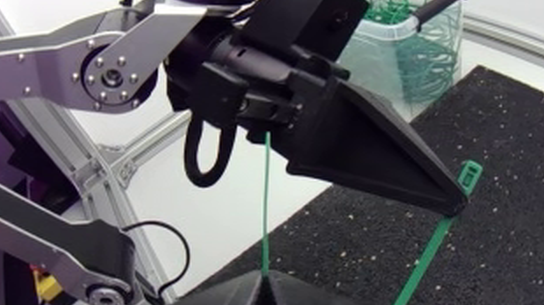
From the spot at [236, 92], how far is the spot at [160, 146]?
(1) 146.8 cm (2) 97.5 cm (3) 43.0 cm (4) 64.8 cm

4

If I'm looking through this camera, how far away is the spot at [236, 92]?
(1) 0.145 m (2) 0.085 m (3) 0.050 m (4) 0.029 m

1

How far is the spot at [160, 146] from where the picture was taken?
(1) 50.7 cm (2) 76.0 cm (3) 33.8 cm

2

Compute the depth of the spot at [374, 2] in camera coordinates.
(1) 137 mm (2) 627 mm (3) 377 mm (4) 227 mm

2

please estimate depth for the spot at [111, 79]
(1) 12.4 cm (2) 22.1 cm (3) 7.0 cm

2

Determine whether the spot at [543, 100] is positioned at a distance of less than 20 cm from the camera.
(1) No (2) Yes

1

